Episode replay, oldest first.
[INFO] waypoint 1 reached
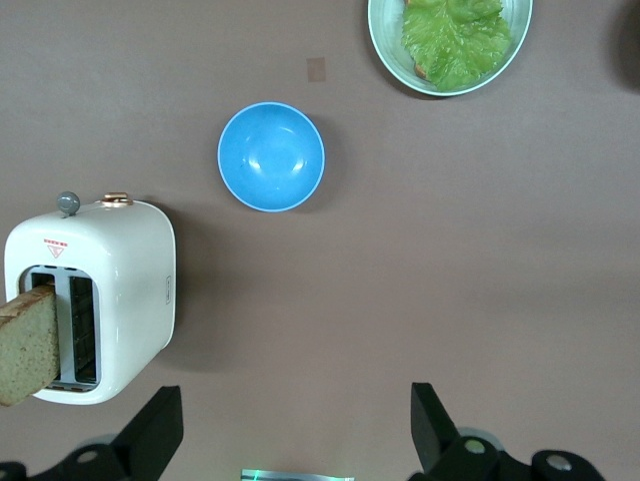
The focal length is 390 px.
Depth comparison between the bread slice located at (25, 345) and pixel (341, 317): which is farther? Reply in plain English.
Pixel (341, 317) is farther.
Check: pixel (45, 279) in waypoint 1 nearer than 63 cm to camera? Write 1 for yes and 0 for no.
1
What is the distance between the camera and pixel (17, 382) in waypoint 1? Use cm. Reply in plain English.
Depth: 39.4 cm.
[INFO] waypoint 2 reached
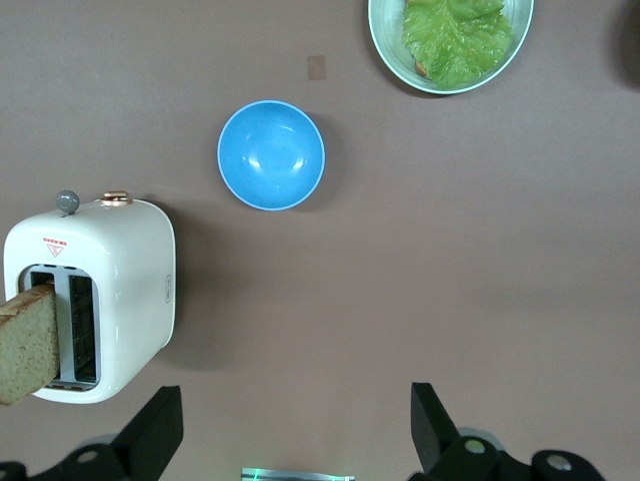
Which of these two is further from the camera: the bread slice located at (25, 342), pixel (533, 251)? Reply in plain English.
I think pixel (533, 251).
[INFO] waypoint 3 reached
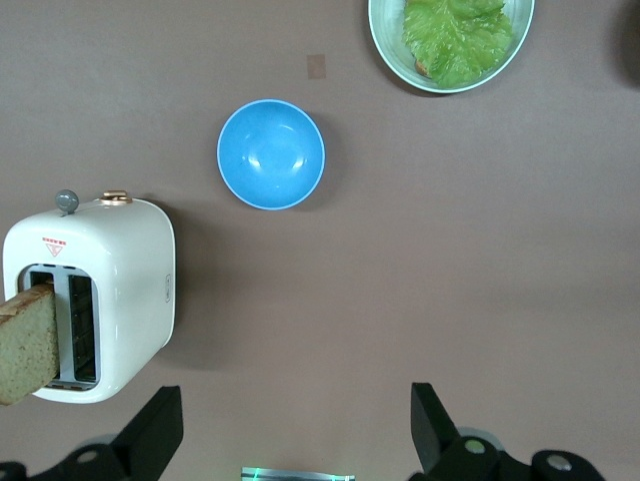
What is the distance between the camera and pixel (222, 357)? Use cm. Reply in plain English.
Roughly 60.9 cm.
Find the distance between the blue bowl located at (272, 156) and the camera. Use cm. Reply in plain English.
That's 52.2 cm.
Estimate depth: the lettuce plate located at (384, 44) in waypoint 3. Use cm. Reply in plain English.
The camera is 48.1 cm from the lettuce plate located at (384, 44) in waypoint 3.
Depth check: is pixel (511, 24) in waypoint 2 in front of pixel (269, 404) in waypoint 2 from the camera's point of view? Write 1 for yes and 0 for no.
1
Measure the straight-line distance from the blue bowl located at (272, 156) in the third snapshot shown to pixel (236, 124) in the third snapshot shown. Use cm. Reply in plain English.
6.4 cm
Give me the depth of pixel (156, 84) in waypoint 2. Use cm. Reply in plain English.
Close to 51.9 cm.
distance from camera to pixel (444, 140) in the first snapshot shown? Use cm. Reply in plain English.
52.5 cm or so.
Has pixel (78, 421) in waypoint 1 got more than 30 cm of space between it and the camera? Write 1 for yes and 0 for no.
1
